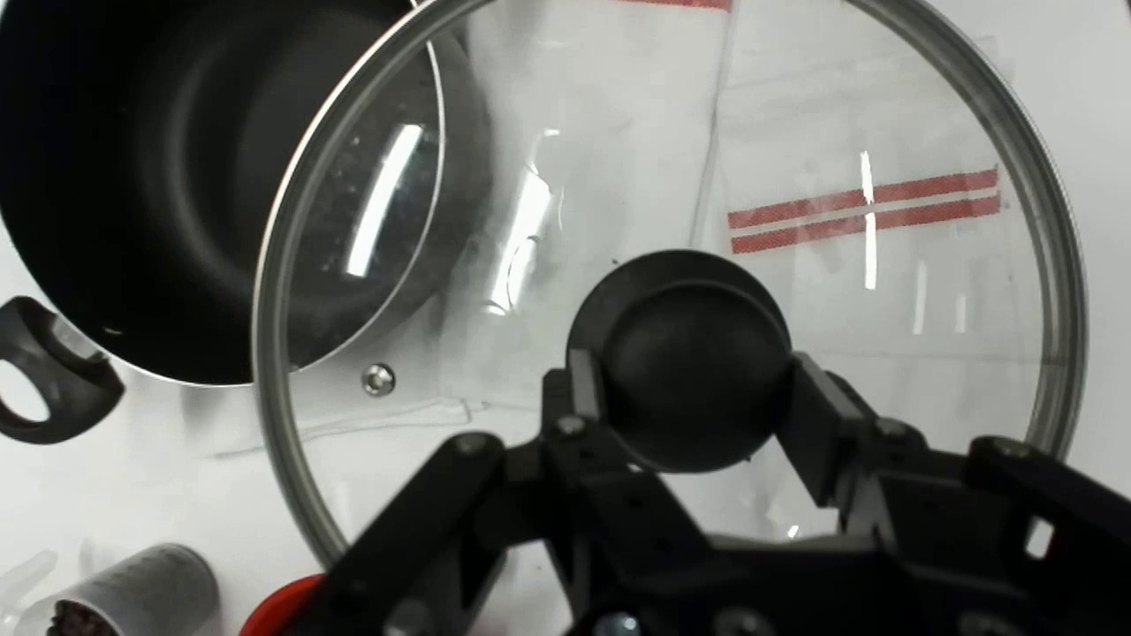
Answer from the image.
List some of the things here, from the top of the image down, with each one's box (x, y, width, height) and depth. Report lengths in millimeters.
1. black cooking pot: [0, 0, 490, 443], 411 mm
2. white towel: [442, 0, 288, 409], 383 mm
3. white towel: [696, 0, 347, 539], 368 mm
4. white towel: [182, 298, 293, 158], 430 mm

